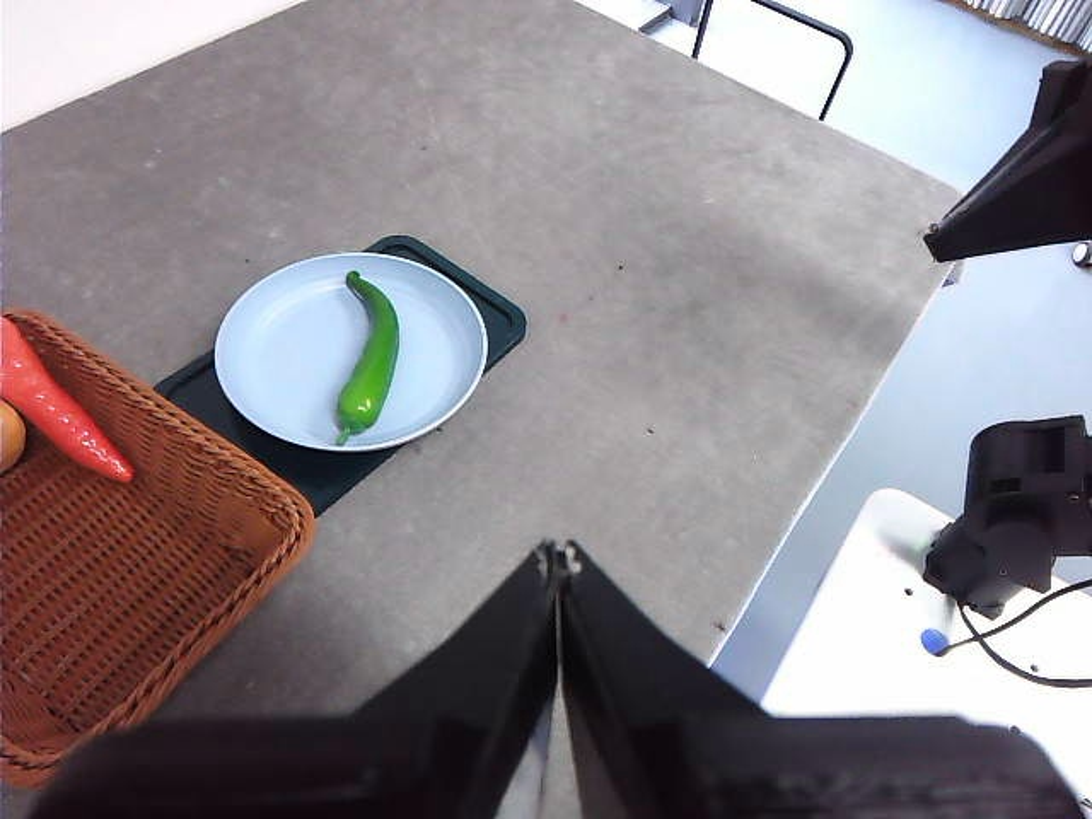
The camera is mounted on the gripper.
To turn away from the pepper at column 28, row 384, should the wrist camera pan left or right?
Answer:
Right.
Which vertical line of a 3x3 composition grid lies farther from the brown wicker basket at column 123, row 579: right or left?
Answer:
Right.
